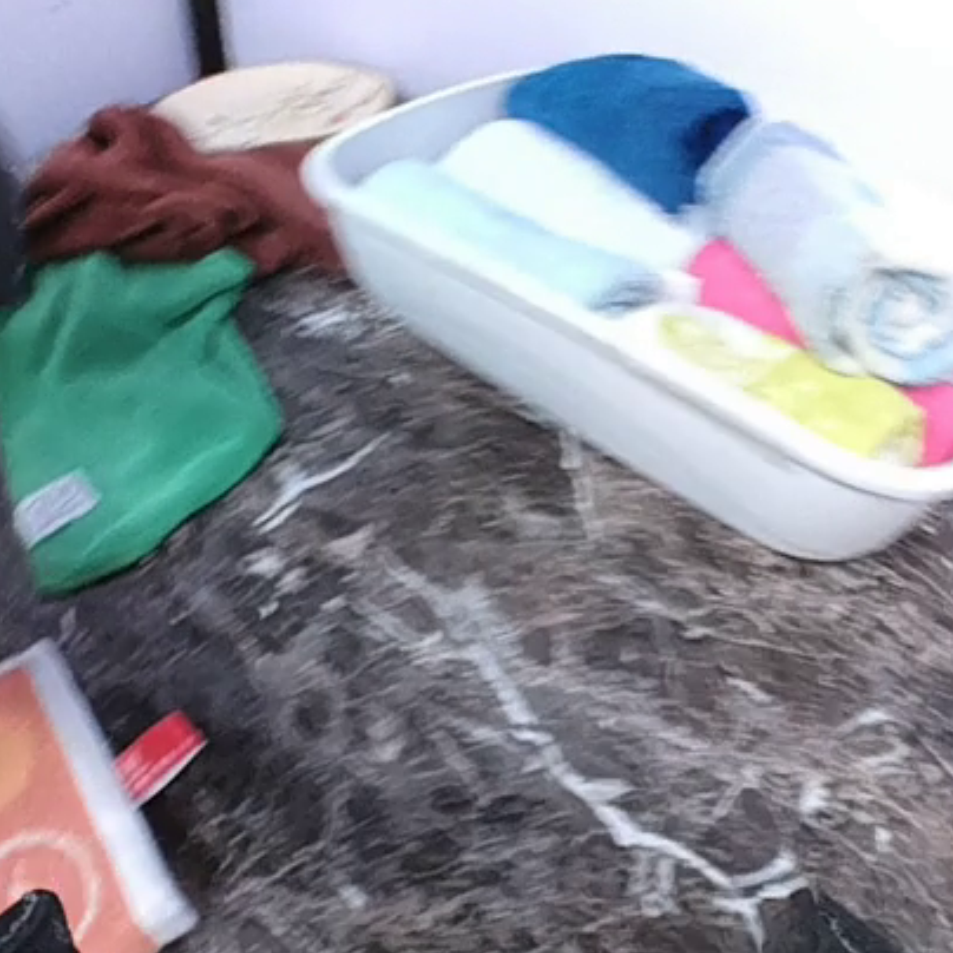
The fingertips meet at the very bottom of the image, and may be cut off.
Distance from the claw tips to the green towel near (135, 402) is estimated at 312 mm.
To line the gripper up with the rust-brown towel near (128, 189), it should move 156 mm left and 89 mm up.
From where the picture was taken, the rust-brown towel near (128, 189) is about 385 mm away.
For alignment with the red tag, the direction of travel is left.
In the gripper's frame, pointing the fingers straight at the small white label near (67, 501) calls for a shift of 154 mm left and 40 mm down.
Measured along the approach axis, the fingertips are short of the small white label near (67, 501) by 242 mm.
